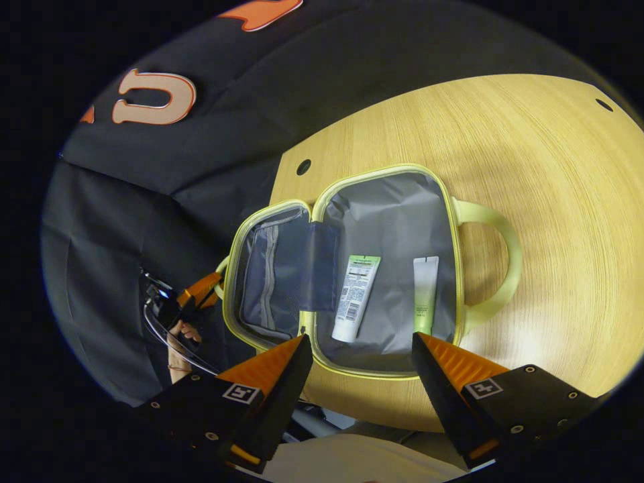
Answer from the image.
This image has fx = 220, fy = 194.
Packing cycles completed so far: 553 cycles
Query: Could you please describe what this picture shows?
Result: A fisheye view from a gripper shows an open, yellow-rimmed case holding two tubes on a light wooden table, with black fabric behind it.
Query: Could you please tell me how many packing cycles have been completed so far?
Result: 553 cycles
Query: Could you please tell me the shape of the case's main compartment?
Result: A rounded rectangle
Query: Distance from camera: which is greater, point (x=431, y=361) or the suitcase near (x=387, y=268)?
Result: The suitcase near (x=387, y=268)
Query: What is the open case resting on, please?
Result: A light wooden table
